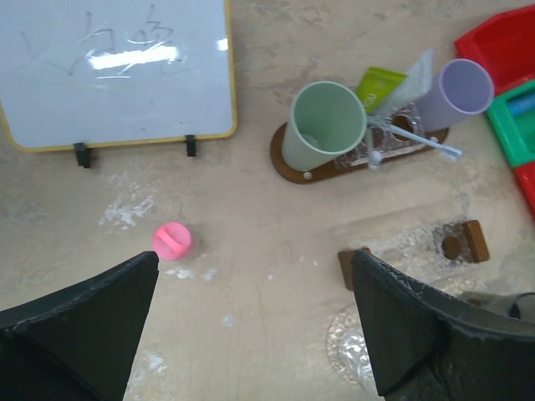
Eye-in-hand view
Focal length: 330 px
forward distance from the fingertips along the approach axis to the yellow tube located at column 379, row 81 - 27 centimetres
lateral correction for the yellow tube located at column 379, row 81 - right
